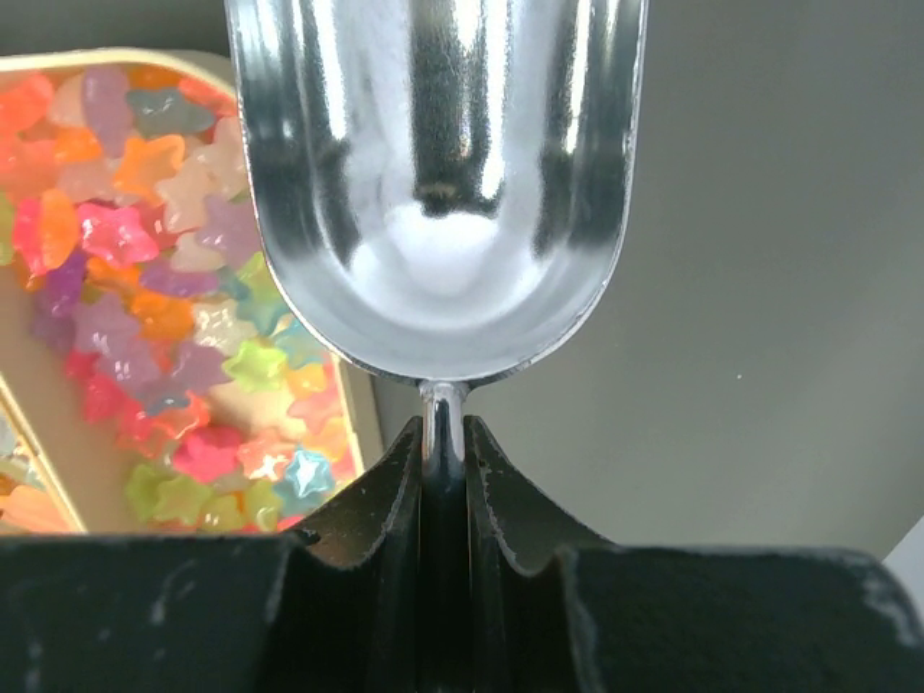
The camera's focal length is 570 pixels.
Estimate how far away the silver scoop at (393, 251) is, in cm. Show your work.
True size ≈ 6.3 cm
Edge pixels: (266, 251), (618, 251)
Size in the image = 618 - 266 = 352 px
Distance = focal length × true size / size in the image = 570 × 6.3 / 352 = 10.2 cm
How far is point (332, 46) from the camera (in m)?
0.089
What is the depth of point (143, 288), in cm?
16.8
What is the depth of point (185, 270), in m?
0.163
